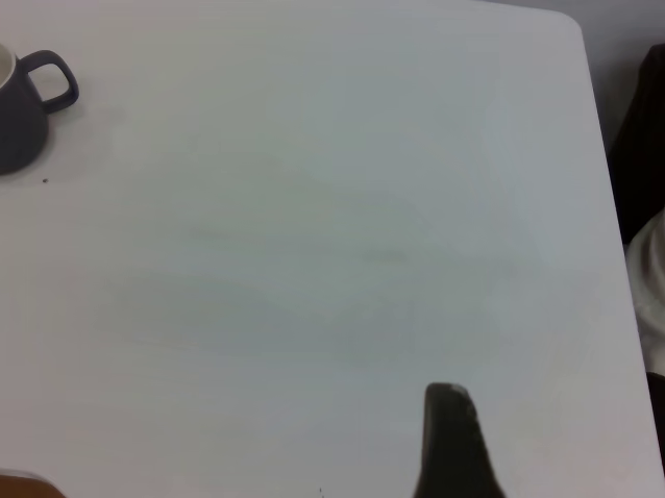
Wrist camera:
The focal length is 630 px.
Operator: Please tell me the depth of the point at (x=115, y=341) as seen from the camera. Give it in millimetres.
Robot: Somewhere near 495 mm.
Operator: How far off is the point at (x=487, y=16) from whoever took this picture in millimetres?
Robot: About 734 mm.
Operator: Of the point at (x=68, y=301) and the point at (x=576, y=131), which lies nearer to the camera?
Robot: Closer: the point at (x=68, y=301)
Operator: How far off is the point at (x=116, y=245) from whoever took this picture in millimetres?
Robot: Depth: 539 mm.
Operator: how far between the point at (x=115, y=341) and the point at (x=576, y=131)
Give it in millimetres.
Robot: They're about 485 mm apart.
Operator: Give me the depth of the point at (x=282, y=53). Give it in millimetres.
Robot: Depth: 676 mm.
